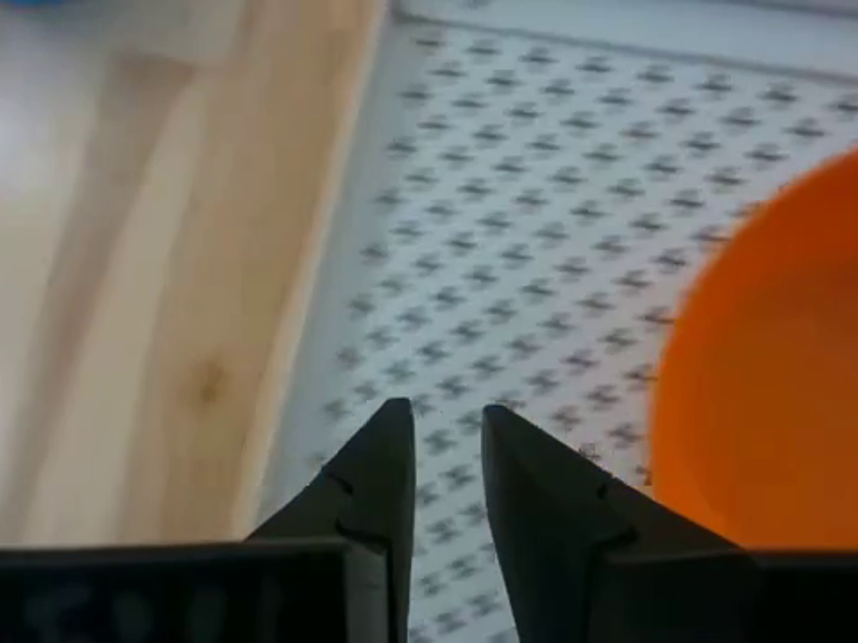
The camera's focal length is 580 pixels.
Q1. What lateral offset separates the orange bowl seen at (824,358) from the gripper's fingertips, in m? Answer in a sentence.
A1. To line the gripper up with the orange bowl seen at (824,358), it needs to move 0.100 meters right.

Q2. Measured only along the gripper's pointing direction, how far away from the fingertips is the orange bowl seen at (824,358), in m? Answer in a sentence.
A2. The forward distance from the fingertips along the gripper's axis to the orange bowl seen at (824,358) is 0.042 meters.

